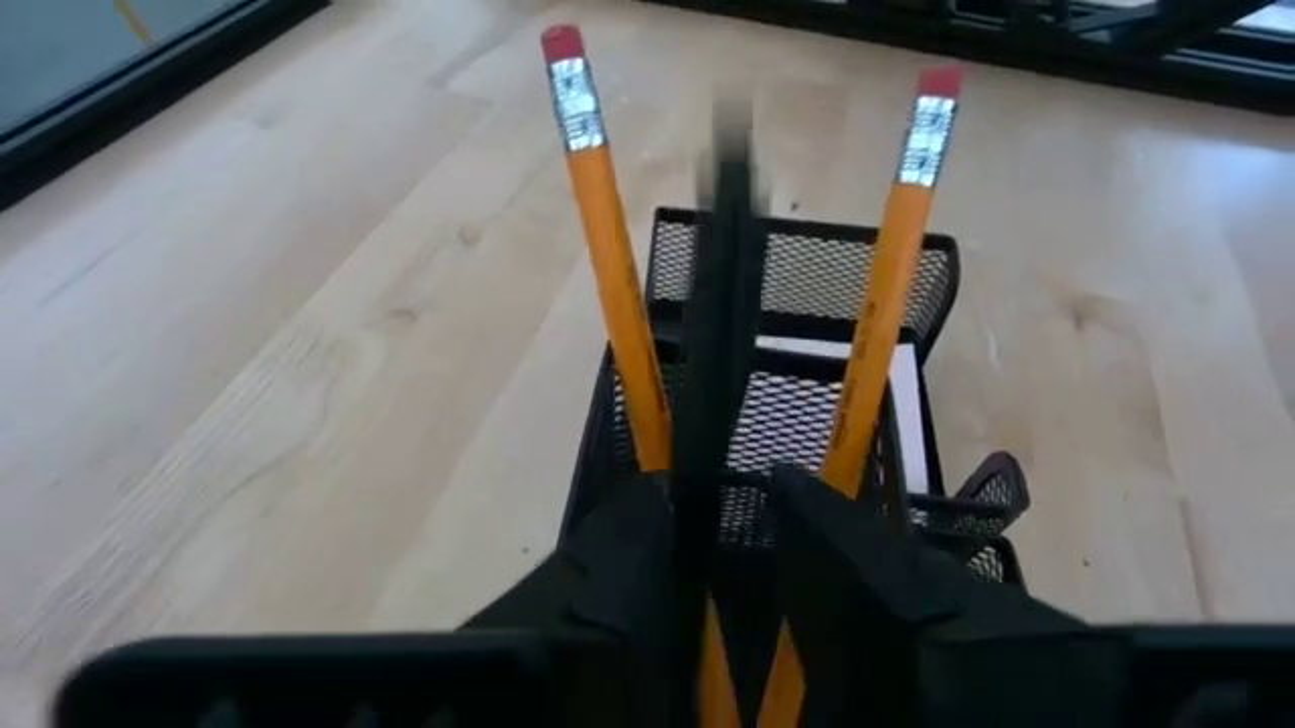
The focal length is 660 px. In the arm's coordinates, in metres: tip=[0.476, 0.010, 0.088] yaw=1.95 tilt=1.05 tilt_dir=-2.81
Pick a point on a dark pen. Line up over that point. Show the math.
Dark pen: at (719, 344)
Going straight down, the gripper lands at: (713, 485)
Offset right in the image ≈ 0.000 m
Offset up in the image ≈ 0.019 m
Image right, in the arm's axes = (cos(yaw), sin(yaw)) = (cos(1.95), sin(1.95)) = (-0.370, 0.929)
Image up, in the arm's axes = (-sin(yaw), cos(yaw)) = (-0.929, -0.370)
Move = offset right × image right + offset up × image up = 0.000 × (-0.370, 0.929) + 0.019 × (-0.929, -0.370) = (-0.018, -0.007) m
Target = tip + move = (0.476, 0.010) + (-0.018, -0.007) = (0.458, 0.003) m
Length of the move = √((-0.018)² + (-0.007)²) = 0.019 m
Already lined up (within 0.02 m)? 0.019 < 0.02, so yes
